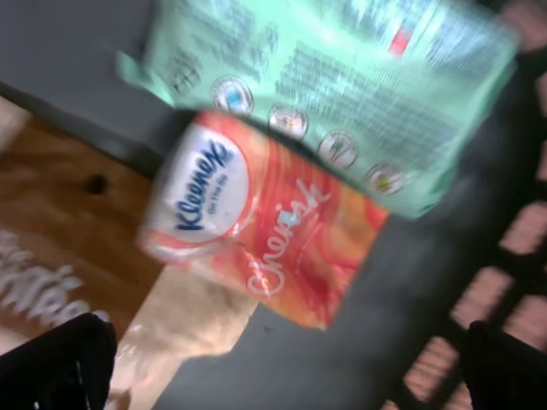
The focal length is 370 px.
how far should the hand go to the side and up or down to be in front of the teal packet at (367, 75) Right 1.0 inches, then up 2.3 inches
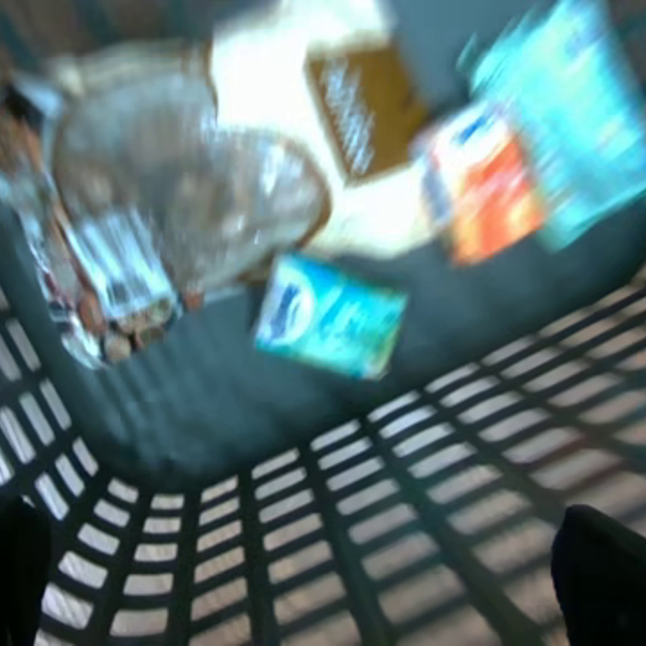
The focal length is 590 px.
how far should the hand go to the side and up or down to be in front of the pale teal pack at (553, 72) Right 5.5 inches, then up 2.2 inches
